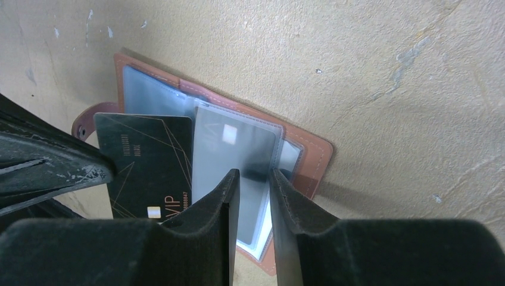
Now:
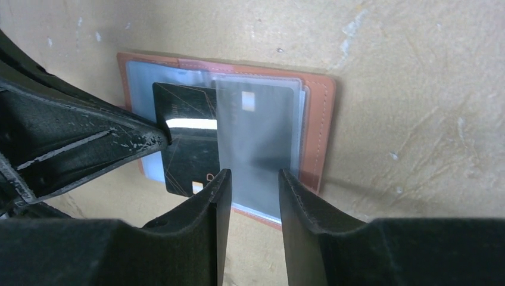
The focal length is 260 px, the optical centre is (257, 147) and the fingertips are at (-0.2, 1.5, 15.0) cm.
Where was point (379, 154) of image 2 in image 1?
[419, 194]
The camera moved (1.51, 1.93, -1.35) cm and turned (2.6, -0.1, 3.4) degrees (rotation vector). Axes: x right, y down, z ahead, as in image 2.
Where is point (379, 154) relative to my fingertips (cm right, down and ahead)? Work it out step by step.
Match in image 1: (419, 194)
Lens distortion: small
Without the rotation = (419, 194) rotated by (-2.6, 0.1, -3.4) degrees = (424, 197)
Disparity in x = 424 - 379 = 45 px
Pixels from centre = 424 - 257 = 167 px
Depth = (focal length × move right - pixels from centre × move ahead) / disparity = (260 × 1.51 - 167 × (-1.35)) / 45 = (392.6 - (-225.45)) / 45 = 618.05 / 45 = 13.7 cm
Right of the camera = (x - centre x) × depth / focal length = (379 - 257) × 13.7 / 260 = 6.4 cm
Down from the camera = (y - centre y) × depth / focal length = (154 - 147) × 13.7 / 260 = 0.4 cm
Offset = (right, down, depth) - fingertips = (6.4, 0.4, 13.7) - (-0.2, 1.5, 15.0) = (6.6, -1.1, -1.3) cm
Between the fingers? no
